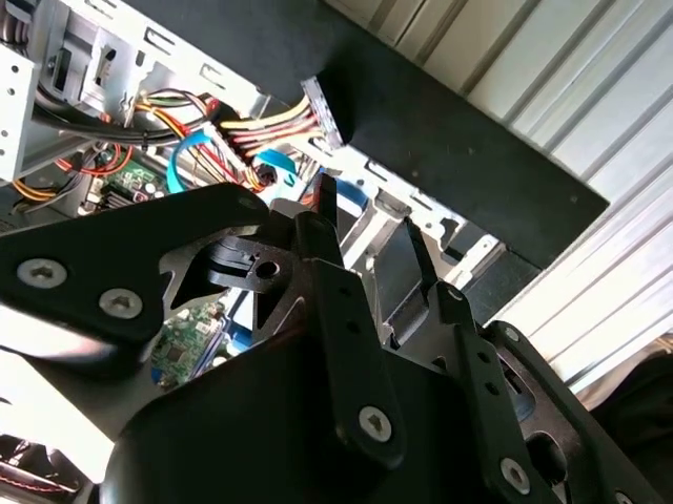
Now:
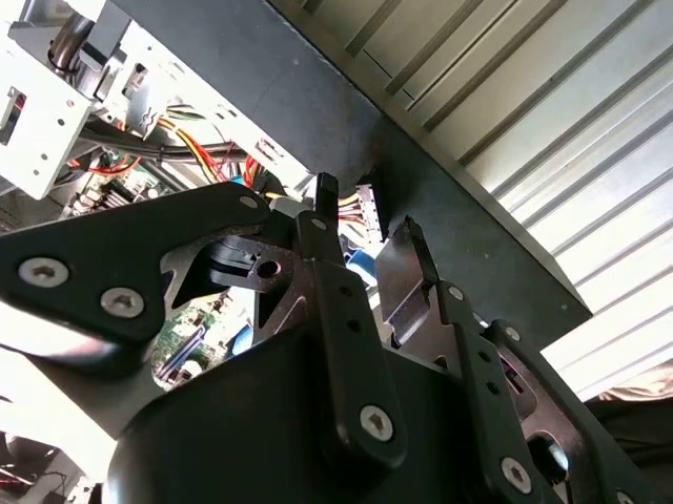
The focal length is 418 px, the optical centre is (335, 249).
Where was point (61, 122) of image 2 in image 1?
[11, 91]
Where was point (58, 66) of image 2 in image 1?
[5, 40]
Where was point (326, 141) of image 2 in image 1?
[268, 48]
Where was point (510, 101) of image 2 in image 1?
[496, 22]
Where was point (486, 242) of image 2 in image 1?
[467, 134]
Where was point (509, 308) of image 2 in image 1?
[509, 209]
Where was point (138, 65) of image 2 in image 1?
[107, 51]
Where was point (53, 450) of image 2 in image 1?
hidden
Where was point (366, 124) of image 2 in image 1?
[306, 18]
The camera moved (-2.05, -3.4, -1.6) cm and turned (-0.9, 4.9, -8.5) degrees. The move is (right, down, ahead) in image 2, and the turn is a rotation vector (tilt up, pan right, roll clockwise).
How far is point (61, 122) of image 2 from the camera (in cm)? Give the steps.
Match in image 1: (11, 91)
Lens distortion: small
Without the rotation = (11, 91) rotated by (0.9, -4.9, 8.5) degrees = (-22, 19)
Shift in y = 19 − 122 = -103 px
Pixels from centre = 19 − 249 = -230 px
Depth = (focal length × move down − pixels from centre × move ahead) / shift = (418 × (-3.4) − (-230) × (-1.6)) / (-103) = (-1421.2 − 368) / (-103) = -1789.2 / (-103) = 17.4 cm
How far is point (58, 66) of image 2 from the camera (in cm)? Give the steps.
Match in image 1: (5, 40)
Lens distortion: small
Without the rotation = (5, 40) rotated by (0.9, -4.9, 8.5) degrees = (-22, -37)
Shift in y = -37 − 66 = -103 px
Pixels from centre = -37 − 249 = -286 px
Depth = (focal length × move down − pixels from centre × move ahead) / shift = (418 × (-3.4) − (-286) × (-1.6)) / (-103) = (-1421.2 − 457.6) / (-103) = -1878.8 / (-103) = 18.2 cm
